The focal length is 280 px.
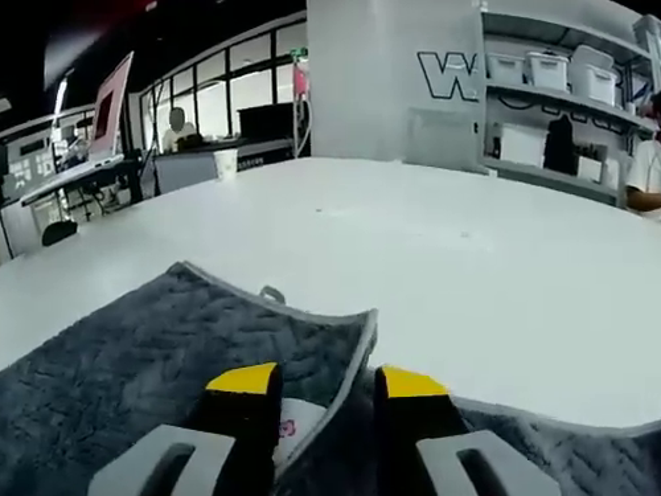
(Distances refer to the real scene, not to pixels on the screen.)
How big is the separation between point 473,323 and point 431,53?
8.674 ft

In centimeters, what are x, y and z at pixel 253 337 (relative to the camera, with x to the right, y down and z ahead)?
(-5.1, 6.0, 17.3)

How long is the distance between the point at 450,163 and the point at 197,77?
187.96 inches

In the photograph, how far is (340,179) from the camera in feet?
2.235

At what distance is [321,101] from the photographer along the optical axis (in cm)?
244.0

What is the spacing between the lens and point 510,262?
27.3cm

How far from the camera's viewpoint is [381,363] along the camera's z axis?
16.5 centimetres

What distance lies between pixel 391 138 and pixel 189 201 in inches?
84.95

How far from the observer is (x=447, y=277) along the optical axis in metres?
0.255

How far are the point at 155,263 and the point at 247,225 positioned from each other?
14.9cm

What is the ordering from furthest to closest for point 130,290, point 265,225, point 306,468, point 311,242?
1. point 265,225
2. point 311,242
3. point 130,290
4. point 306,468

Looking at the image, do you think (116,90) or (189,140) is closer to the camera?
(116,90)

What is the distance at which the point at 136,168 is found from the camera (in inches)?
23.47

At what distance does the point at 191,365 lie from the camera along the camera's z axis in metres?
0.147

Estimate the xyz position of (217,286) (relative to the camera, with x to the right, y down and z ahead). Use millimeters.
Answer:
(-97, 34, 225)

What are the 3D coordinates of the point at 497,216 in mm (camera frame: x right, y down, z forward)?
(293, -54, 423)

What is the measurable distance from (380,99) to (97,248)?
8.022 ft

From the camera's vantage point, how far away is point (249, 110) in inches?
132.34

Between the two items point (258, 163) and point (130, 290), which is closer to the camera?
point (130, 290)

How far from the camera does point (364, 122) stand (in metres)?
2.356

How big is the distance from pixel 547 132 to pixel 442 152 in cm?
94.8

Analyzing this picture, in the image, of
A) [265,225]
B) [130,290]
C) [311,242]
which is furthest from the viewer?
[265,225]

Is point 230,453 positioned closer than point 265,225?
Yes
